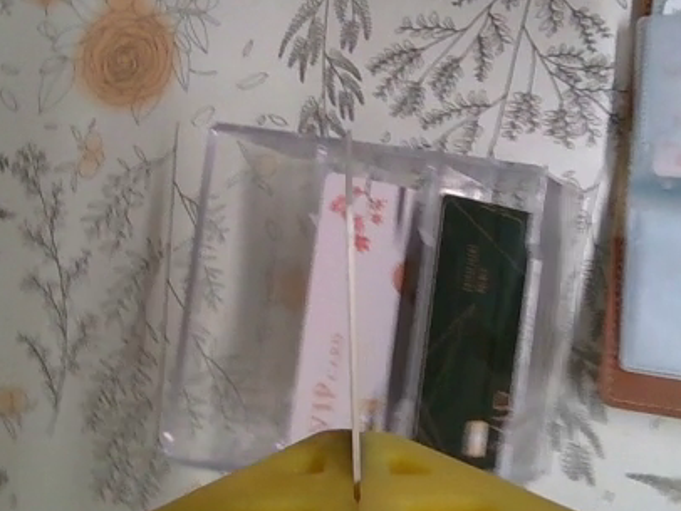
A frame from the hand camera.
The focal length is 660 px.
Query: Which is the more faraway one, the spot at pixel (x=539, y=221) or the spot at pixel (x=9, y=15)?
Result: the spot at pixel (x=9, y=15)
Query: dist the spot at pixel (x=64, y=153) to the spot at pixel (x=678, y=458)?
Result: roughly 0.265 m
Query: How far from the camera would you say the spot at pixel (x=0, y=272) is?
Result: roughly 0.280 m
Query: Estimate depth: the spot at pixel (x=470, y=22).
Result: roughly 0.243 m
